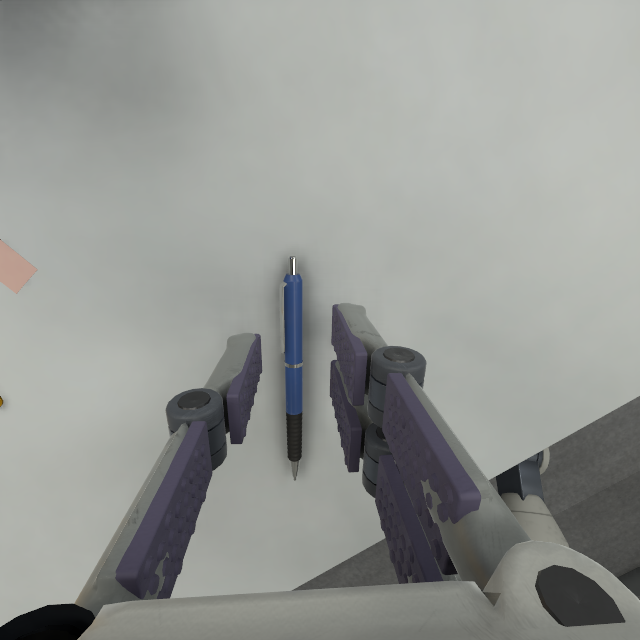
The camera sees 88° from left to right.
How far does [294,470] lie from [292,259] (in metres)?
0.131

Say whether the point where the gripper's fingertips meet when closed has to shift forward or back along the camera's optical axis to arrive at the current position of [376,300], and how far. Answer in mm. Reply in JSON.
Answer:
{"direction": "forward", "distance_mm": 54}

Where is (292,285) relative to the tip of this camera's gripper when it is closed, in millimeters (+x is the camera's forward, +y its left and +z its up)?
(39, 5, 38)

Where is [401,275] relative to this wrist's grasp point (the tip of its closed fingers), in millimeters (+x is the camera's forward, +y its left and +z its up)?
(51, -53, 44)

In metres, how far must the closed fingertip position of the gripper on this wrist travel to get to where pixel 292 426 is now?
0.079

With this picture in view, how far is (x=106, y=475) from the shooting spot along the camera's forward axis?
0.210 metres

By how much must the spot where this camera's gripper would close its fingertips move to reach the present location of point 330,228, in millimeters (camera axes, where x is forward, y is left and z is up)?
(41, -14, 67)

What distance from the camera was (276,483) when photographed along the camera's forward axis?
0.718ft

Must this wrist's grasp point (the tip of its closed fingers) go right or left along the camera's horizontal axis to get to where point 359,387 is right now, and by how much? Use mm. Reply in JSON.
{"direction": "right", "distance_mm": 21}

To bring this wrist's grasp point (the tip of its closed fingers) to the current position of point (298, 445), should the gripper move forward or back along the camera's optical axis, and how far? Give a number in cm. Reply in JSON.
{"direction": "forward", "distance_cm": 7.2}

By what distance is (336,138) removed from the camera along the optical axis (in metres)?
0.157

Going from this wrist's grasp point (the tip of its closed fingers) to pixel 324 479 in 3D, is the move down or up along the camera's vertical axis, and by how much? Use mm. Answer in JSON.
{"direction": "down", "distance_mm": 86}

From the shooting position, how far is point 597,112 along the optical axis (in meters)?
0.159

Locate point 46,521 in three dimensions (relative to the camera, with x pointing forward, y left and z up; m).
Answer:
(0.219, 0.180, -0.133)

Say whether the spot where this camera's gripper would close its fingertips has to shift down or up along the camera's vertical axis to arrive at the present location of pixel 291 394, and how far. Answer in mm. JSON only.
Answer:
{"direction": "down", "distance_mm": 22}

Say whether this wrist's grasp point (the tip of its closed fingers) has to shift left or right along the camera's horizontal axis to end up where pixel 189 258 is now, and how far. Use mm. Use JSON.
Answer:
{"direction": "left", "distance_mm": 58}

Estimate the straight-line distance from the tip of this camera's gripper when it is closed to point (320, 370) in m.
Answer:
0.067

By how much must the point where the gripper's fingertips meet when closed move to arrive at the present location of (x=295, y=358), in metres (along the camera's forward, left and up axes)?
(0.052, 0.004, -0.001)
